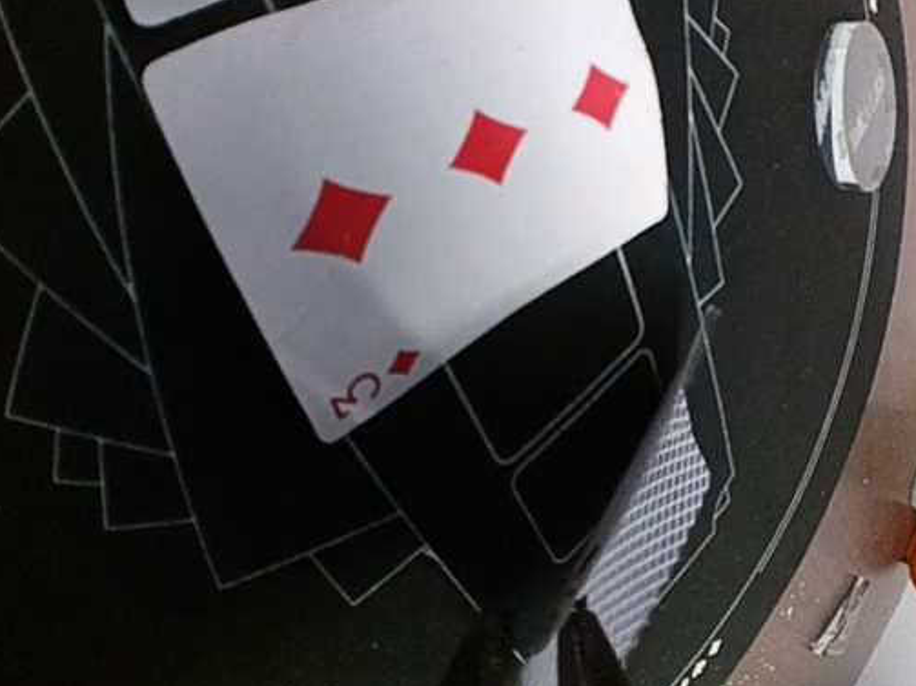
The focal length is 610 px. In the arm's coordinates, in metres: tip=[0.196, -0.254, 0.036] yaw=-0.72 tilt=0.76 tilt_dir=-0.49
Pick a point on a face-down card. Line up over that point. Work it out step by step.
Face-down card: at (651, 532)
Going straight down, the gripper lands at: (450, 565)
Gap right in the image ≈ 0.060 m
Gap up in the image ≈ -0.020 m (measured parallel to the ground, though from here the point appears above the landing spot)
Image right, in the arm's axes = (cos(yaw), sin(yaw)) = (cos(-0.72), sin(-0.72)) = (0.752, -0.659)
Image up, in the arm's axes = (-sin(yaw), cos(yaw)) = (0.659, 0.752)
Move = gap right × image right + gap up × image up = 0.060 × (0.752, -0.659) + (-0.020) × (0.659, 0.752) = (0.032, -0.055) m
Goal = tip + move = (0.196, -0.254) + (0.032, -0.055) = (0.228, -0.309) m
Distance to move = √(0.032² + (-0.055)²) = 0.064 m
Lined up before the move (within 0.02 m)? 0.064 ≥ 0.02, so no
